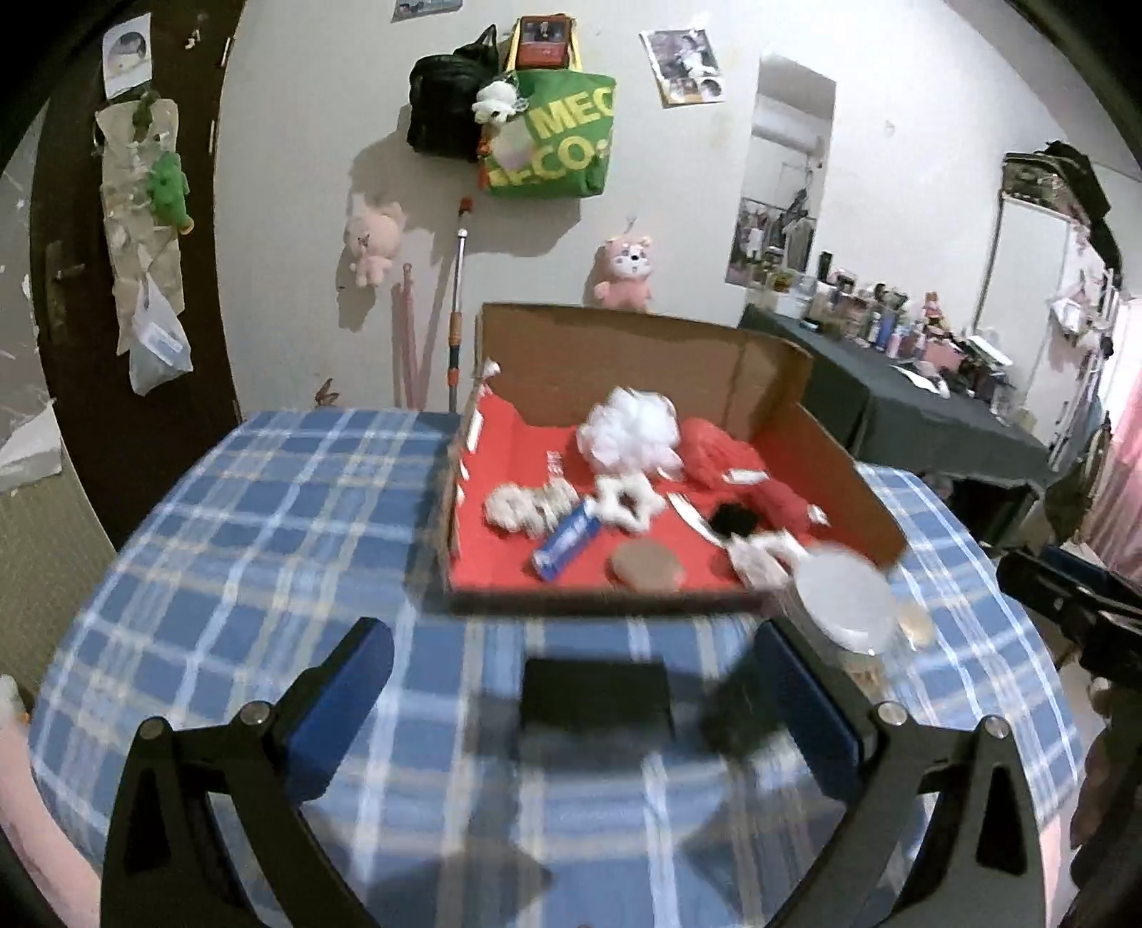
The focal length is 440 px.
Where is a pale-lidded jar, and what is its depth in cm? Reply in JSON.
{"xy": [846, 597], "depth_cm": 15.5}
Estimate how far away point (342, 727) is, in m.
0.075
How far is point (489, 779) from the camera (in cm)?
19.2
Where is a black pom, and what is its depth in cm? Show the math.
Position in the image: (736, 522)
Opposite edges: (718, 505), (749, 536)
Apparent span = sqrt((749 - 718)**2 + (536 - 505)**2) = 44 px
Actual span ~ 3.7 cm
Distance from the camera = focal length * actual span / apparent span = 440 * 3.7 / 44 = 37.0 cm
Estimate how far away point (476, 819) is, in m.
0.173
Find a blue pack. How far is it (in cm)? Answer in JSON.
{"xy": [568, 547], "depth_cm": 31.7}
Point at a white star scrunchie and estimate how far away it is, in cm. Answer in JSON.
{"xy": [629, 500], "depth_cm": 37.6}
